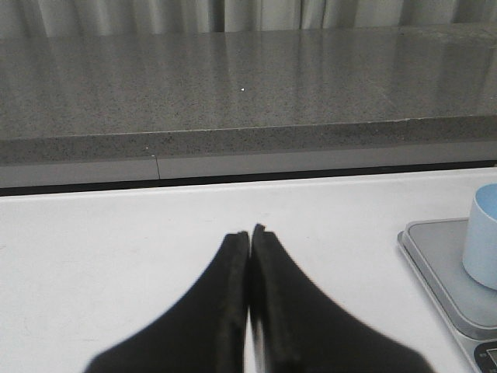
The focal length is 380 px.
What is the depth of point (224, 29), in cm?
109.1
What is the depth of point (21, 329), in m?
0.386
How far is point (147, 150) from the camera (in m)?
0.560
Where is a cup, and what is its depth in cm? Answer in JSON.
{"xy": [483, 247], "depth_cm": 35.5}
